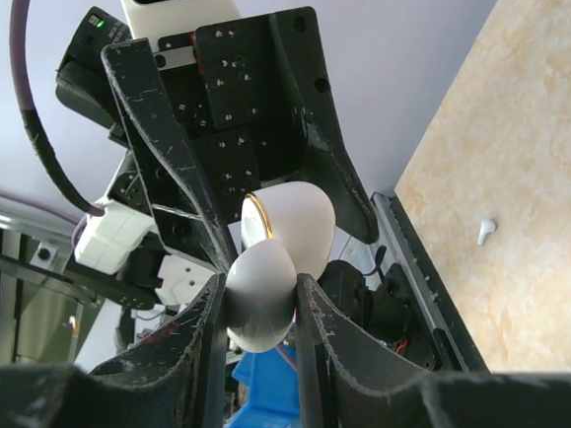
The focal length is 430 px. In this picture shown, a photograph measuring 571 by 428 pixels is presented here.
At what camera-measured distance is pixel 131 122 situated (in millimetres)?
195

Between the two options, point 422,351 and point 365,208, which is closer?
point 365,208

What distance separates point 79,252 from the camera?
479 mm

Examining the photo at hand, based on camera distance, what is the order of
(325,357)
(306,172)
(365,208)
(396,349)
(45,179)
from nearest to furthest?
(325,357) → (365,208) → (306,172) → (396,349) → (45,179)

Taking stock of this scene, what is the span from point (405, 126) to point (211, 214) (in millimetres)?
664

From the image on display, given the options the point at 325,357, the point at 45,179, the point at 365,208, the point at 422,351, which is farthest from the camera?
the point at 45,179

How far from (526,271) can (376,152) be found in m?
0.422

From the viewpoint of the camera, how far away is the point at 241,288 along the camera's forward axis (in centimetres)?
12.1

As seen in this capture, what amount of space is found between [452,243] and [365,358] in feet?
1.648

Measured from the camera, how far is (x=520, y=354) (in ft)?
1.272

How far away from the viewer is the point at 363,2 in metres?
0.665

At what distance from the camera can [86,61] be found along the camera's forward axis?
0.259m

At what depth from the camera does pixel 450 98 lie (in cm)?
65.4

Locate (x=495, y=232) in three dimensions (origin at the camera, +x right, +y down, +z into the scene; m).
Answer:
(0.230, 0.020, 0.471)

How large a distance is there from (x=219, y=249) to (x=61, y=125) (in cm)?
70.4

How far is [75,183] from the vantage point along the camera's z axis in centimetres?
80.2

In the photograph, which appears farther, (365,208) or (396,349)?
(396,349)

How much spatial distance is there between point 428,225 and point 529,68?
22.8cm

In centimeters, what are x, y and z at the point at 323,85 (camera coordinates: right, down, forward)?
(1.9, -6.3, 20.9)

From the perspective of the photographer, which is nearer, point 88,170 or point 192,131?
point 192,131

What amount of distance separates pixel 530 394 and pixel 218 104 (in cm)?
20.0

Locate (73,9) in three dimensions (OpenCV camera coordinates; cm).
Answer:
(-32.2, -31.0, 63.9)

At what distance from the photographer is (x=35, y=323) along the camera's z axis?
4.118 metres
